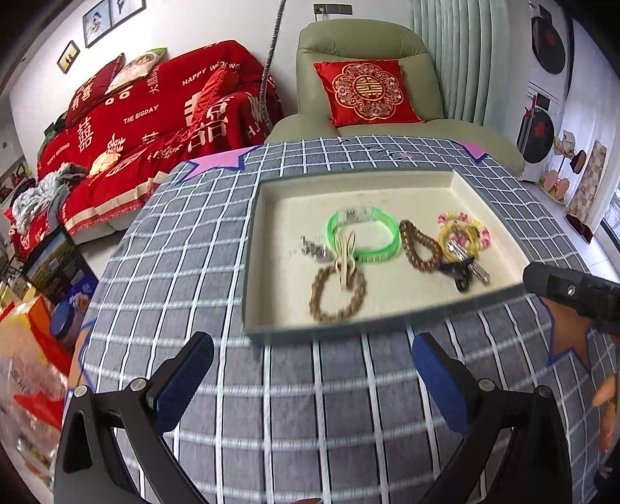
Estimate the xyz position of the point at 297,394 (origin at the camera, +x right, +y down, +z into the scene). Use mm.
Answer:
(-11, 95, 158)

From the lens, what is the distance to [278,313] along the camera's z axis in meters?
0.20

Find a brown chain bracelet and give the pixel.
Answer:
(336, 295)

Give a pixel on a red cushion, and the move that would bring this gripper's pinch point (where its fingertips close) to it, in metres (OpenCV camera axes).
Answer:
(364, 93), offset (0.218, -0.763, 0.677)

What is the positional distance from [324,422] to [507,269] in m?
0.25

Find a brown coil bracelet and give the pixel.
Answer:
[420,245]

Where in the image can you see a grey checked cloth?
(186, 248)

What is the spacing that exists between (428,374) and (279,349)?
0.412ft

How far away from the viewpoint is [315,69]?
2.810ft

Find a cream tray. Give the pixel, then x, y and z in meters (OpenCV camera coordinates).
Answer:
(271,202), at (-0.055, -0.085, 0.311)

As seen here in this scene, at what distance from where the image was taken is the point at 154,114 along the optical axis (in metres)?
1.05

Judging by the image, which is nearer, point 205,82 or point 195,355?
point 195,355

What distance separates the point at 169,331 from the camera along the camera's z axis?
0.20 metres

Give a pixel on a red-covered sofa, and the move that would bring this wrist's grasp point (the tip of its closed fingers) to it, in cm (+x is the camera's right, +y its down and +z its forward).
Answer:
[147, 124], offset (-107.3, -94.9, 94.3)

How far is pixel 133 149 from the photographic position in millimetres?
1124

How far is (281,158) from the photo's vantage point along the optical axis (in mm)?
407

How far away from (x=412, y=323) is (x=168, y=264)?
0.899 feet

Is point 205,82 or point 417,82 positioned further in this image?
point 205,82

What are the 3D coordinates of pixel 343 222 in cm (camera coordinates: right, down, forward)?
(3.4, -4.8, 26.4)

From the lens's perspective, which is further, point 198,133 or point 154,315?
point 198,133

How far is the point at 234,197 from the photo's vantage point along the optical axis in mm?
339

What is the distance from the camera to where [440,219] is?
9.96 inches

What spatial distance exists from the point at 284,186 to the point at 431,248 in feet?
0.65
